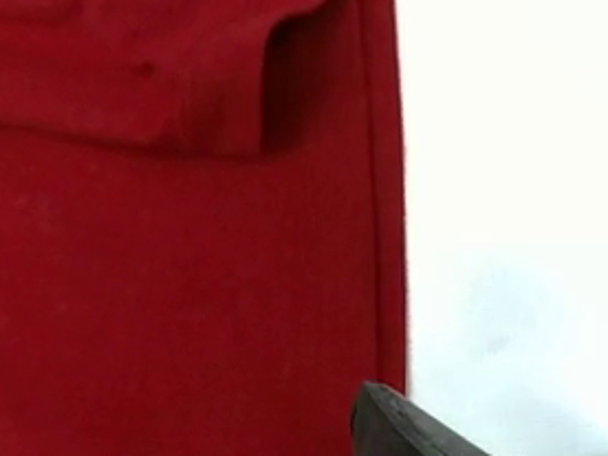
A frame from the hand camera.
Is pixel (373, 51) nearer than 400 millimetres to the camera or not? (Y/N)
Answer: Y
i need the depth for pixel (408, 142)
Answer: Roughly 257 millimetres.
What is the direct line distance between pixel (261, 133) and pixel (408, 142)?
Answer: Close to 42 millimetres.
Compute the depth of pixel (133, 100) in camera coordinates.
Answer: 264 millimetres.
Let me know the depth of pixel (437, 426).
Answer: 123 millimetres.
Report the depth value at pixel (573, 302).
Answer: The depth is 241 millimetres.
